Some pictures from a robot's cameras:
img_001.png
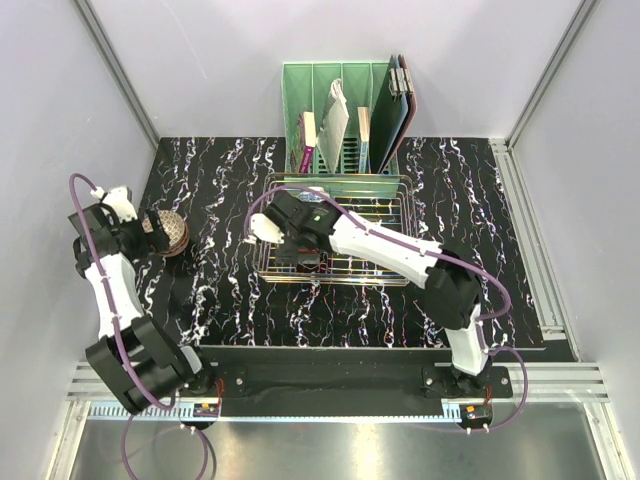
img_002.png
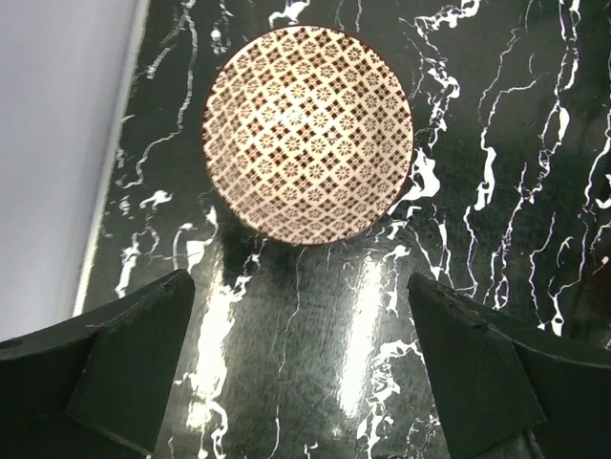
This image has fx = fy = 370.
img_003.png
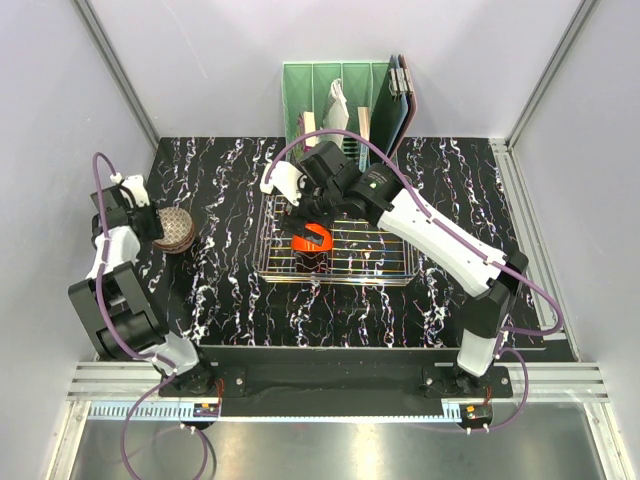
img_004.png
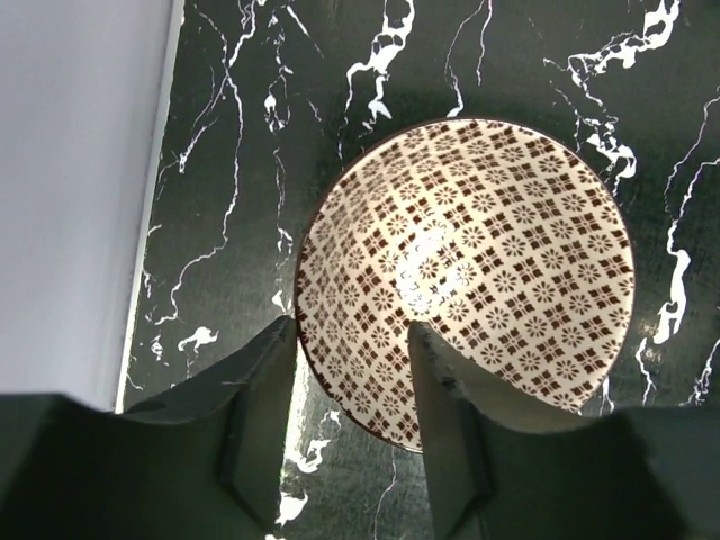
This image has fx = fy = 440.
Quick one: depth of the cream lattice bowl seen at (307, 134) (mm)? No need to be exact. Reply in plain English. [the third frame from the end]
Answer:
Its depth is about 241 millimeters.
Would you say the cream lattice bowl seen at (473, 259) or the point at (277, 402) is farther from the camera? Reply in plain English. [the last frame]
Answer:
Farther: the cream lattice bowl seen at (473, 259)
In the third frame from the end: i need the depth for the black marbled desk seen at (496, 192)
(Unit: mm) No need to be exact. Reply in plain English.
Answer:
304 millimeters or so.
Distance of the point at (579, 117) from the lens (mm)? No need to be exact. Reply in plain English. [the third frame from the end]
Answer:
310 millimeters, roughly.
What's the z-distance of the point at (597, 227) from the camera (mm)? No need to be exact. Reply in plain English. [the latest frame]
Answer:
174 millimeters from the camera.
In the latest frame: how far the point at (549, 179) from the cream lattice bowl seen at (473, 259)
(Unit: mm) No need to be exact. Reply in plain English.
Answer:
Estimated: 51 millimeters.
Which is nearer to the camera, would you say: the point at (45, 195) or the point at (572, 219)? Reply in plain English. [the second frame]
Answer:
The point at (45, 195) is closer to the camera.
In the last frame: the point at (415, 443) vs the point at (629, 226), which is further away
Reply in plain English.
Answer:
That's the point at (629, 226).
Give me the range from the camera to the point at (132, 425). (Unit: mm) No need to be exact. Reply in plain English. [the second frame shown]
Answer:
It's roughly 96 millimeters from the lens.
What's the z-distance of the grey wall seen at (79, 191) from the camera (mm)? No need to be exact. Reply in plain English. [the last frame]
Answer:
I'd say 215 millimeters.
